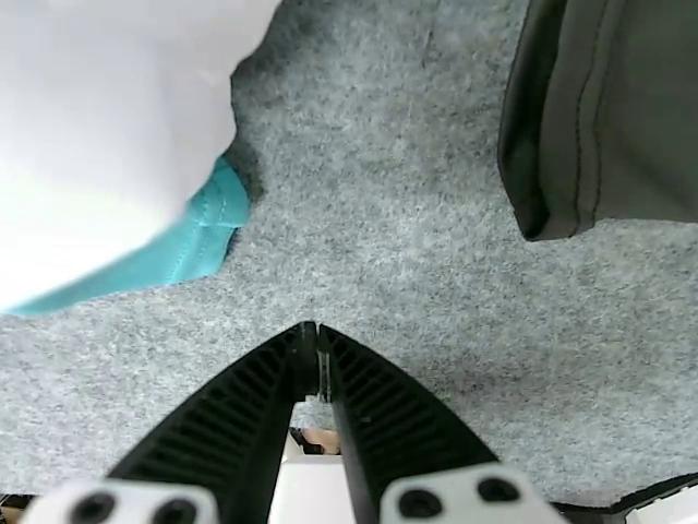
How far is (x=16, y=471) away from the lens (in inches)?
9.66

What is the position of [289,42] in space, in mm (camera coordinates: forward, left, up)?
(130, 12, 56)

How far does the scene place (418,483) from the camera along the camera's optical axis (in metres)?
0.08

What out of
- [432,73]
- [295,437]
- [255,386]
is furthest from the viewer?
[295,437]

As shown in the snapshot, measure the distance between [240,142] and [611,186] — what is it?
0.362 ft

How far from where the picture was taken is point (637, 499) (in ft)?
0.85

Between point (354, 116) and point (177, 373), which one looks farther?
point (177, 373)

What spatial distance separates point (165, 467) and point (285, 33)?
0.343ft

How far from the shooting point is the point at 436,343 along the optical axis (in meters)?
0.19

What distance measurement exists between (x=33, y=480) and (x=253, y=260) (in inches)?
7.29

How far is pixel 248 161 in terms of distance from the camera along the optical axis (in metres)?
0.15

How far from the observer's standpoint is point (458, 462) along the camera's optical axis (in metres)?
0.08

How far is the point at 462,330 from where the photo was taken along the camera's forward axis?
0.625ft

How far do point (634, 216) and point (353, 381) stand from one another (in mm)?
111

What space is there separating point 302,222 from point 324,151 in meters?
0.03

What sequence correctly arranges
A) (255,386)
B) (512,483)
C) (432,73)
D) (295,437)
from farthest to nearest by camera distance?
(295,437)
(432,73)
(255,386)
(512,483)

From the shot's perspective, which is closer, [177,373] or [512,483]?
[512,483]

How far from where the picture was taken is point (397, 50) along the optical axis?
131 mm

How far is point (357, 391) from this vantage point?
0.10 meters

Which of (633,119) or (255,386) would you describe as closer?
(255,386)

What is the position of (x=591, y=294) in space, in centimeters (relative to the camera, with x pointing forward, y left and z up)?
(18.0, -9.2, -1.4)

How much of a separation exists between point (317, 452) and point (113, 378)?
0.323ft

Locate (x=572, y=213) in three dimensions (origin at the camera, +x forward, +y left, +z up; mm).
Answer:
(123, -58, 11)
